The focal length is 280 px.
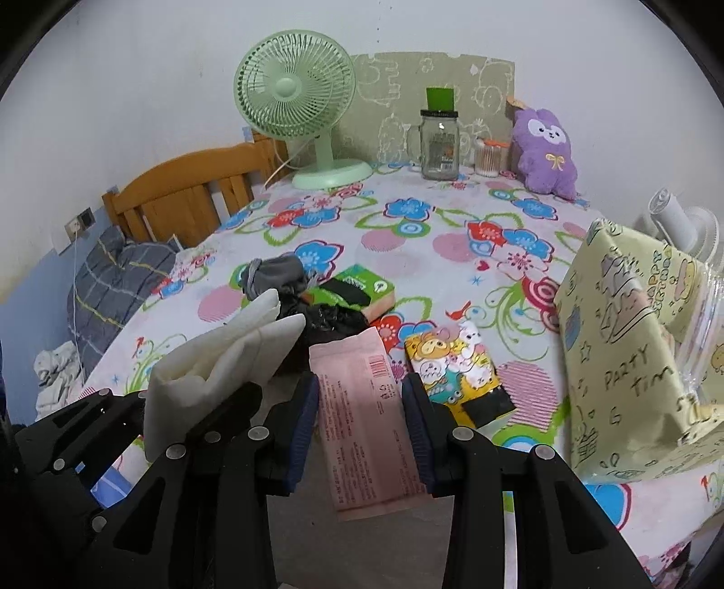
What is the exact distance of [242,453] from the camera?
0.066 m

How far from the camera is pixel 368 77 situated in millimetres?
464

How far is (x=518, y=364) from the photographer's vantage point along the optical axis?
0.180 m

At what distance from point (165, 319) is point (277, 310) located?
22.7cm

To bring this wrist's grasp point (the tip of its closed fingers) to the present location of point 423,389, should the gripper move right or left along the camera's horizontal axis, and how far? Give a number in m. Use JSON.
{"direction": "right", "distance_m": 0.023}

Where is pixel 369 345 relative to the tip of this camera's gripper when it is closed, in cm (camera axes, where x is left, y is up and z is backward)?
(-0.4, 1.9, -1.0)

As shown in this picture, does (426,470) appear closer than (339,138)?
Yes

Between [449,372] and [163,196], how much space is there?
1.040m

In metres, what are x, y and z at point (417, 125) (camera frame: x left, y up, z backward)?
(-0.132, 0.424, -0.526)

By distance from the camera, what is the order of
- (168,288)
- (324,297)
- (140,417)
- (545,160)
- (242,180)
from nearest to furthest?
1. (140,417)
2. (324,297)
3. (168,288)
4. (545,160)
5. (242,180)

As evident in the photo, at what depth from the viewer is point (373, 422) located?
0.109 metres

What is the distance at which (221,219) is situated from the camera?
2.643ft

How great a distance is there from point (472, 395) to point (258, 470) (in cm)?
12.2

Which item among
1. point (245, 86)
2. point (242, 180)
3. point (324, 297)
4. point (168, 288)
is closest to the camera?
point (324, 297)

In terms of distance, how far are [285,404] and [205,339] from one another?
40 millimetres

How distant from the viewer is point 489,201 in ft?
1.290

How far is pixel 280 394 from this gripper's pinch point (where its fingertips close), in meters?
0.085

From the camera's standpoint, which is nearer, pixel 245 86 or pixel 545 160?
pixel 245 86

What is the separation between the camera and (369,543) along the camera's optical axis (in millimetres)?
110

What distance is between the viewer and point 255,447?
69 mm

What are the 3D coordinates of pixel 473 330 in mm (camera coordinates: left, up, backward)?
(-76, -13, -175)

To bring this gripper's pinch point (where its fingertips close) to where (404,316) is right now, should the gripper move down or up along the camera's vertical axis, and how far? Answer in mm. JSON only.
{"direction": "up", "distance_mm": 32}

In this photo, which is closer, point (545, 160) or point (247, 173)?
point (545, 160)

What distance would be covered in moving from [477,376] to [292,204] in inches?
16.59

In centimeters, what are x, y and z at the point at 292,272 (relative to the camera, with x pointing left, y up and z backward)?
(6.0, 3.5, -24.6)

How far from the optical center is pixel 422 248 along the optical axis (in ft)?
0.989

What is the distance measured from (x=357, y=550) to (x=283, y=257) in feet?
0.801
